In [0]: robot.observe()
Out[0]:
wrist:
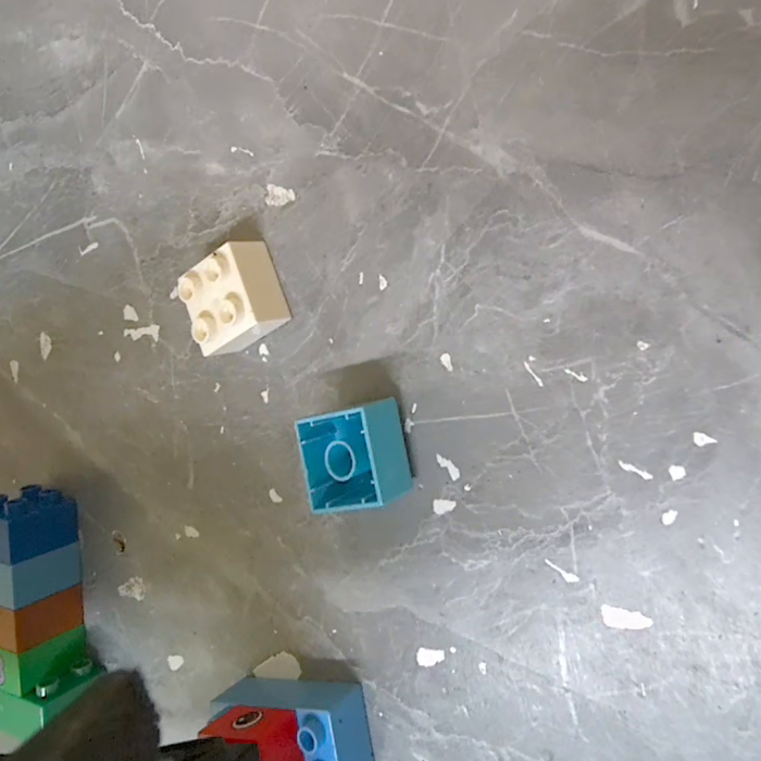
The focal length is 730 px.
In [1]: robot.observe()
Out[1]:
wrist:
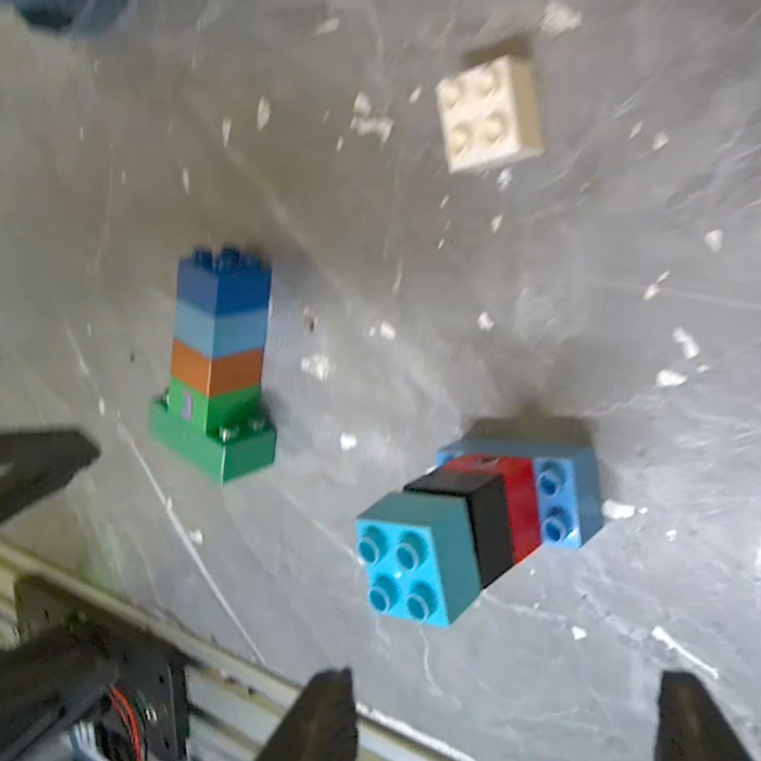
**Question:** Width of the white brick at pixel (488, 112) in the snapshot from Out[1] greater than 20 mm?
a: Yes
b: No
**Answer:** a: Yes

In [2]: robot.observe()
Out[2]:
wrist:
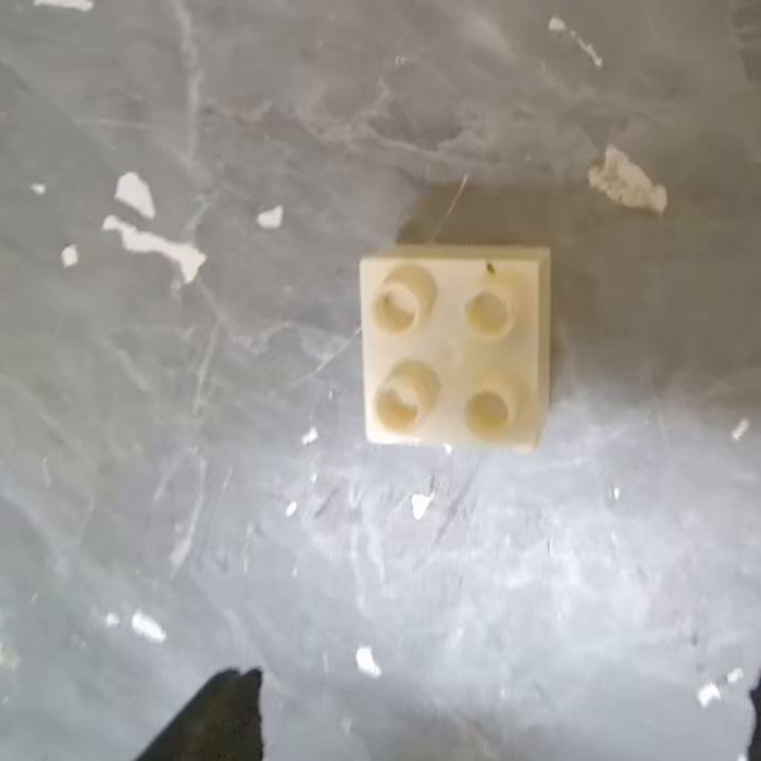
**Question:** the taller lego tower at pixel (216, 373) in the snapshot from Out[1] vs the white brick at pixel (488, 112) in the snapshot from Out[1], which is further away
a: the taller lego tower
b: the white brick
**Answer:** a: the taller lego tower

